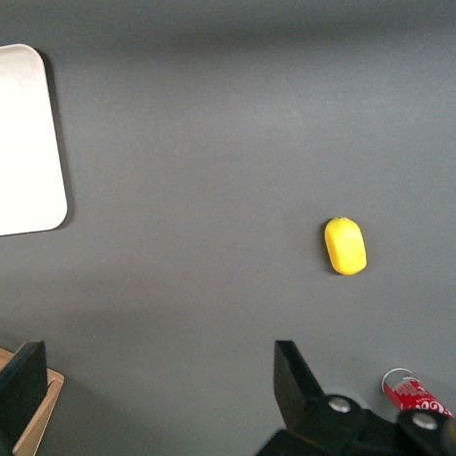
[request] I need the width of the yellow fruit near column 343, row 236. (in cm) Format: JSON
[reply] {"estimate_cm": 4.6}
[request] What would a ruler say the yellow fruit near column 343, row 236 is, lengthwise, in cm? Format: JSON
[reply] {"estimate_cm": 7.9}
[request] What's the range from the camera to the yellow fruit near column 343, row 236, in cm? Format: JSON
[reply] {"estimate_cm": 51.7}
